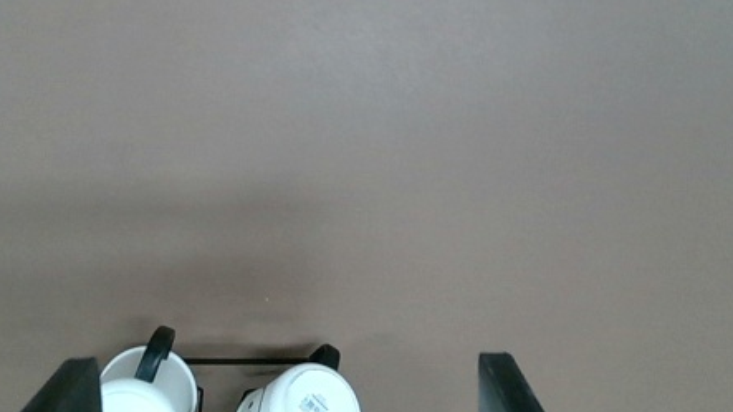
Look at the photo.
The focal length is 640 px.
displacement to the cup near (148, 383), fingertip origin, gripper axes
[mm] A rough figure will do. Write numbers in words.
One hundred forty-one millimetres to the left, one hundred ninety-two millimetres down, three hundred fifty-two millimetres forward.
